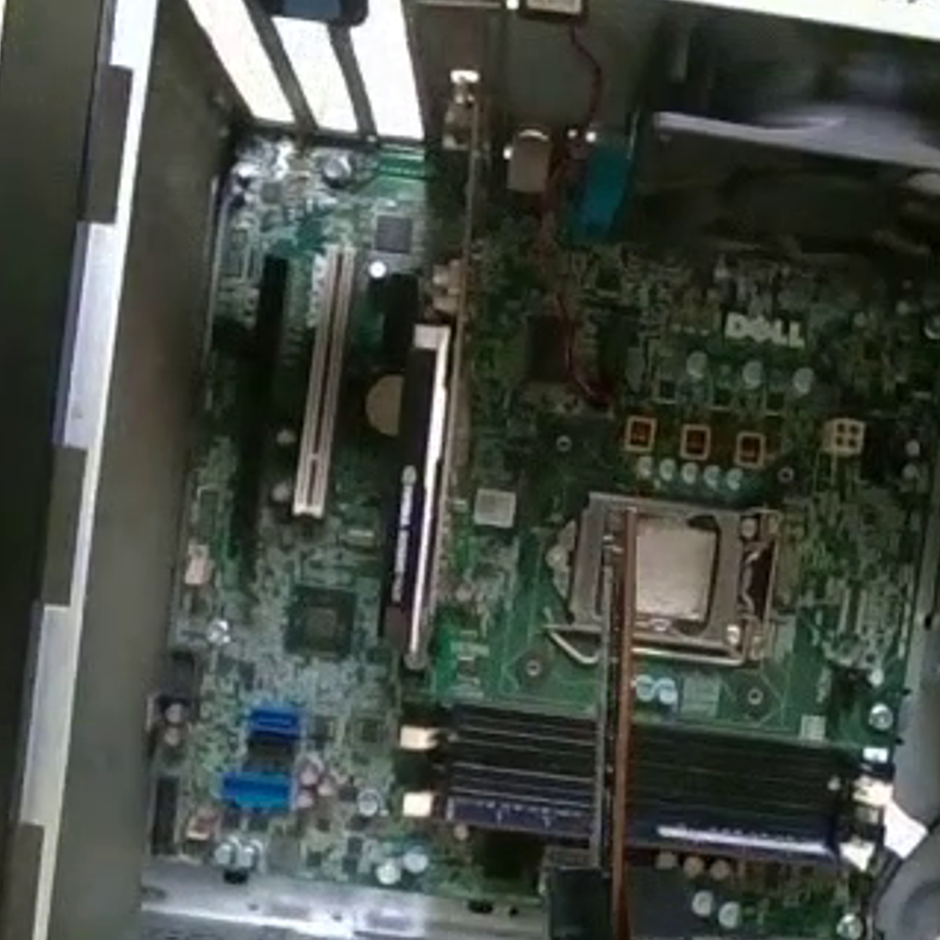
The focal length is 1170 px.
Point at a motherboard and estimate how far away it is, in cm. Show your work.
Location: (717, 399)
Edge pixels: (189, 497), (916, 596)
Apparent span = √((916 − 189)² + (596 − 497)²) = 734 px
True span ≈ 24.5 cm
Distance = focal length × true span ÷ apparent span = 1170 × 24.5 ÷ 734 = 39.1 cm
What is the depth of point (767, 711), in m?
0.39
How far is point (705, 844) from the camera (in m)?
0.37
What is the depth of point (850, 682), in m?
0.39
